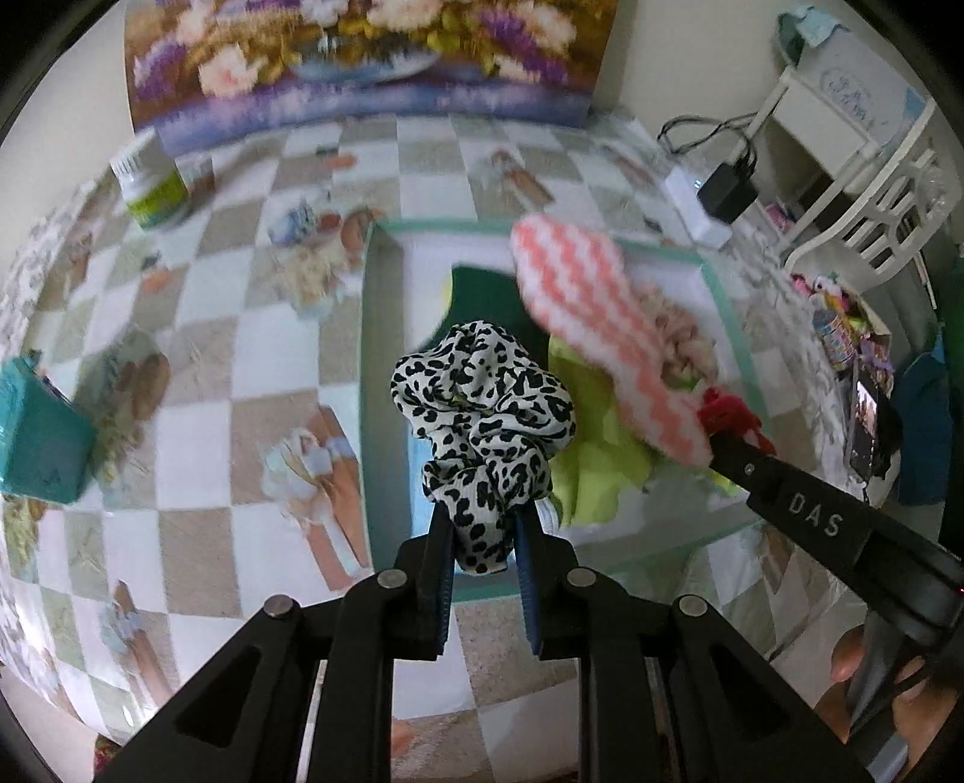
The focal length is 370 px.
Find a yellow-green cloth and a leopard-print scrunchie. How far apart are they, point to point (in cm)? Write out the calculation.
Yellow-green cloth: at (604, 461), depth ≈ 18.9 cm
Leopard-print scrunchie: at (493, 414), depth ≈ 12.2 cm
Difference in the image plane ≈ 6.7 cm
Depth difference = 18.9 − 12.2 = 6.7 cm
Straight-line distance = √(difference in the image plane² + depth difference²) = √(6.7² + 6.7²) = 9.5 cm
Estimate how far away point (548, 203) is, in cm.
29.2
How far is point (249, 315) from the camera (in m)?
0.213
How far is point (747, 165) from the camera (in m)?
0.242
